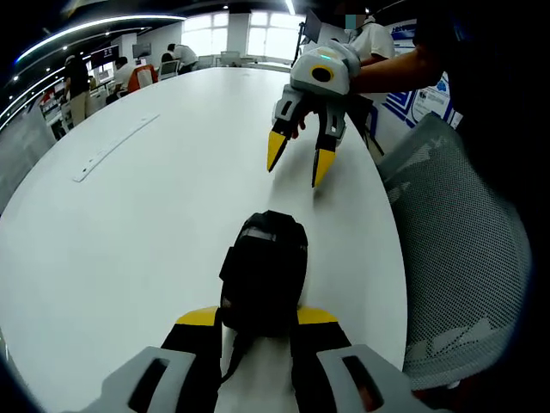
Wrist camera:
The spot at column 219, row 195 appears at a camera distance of 9.1 in.
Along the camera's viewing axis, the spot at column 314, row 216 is 9.0 in out.
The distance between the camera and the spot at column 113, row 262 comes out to 6.1 in.
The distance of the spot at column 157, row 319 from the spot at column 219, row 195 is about 6.6 in.
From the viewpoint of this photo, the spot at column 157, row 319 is 5.2 in away.
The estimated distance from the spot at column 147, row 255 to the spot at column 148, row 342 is 3.8 in.
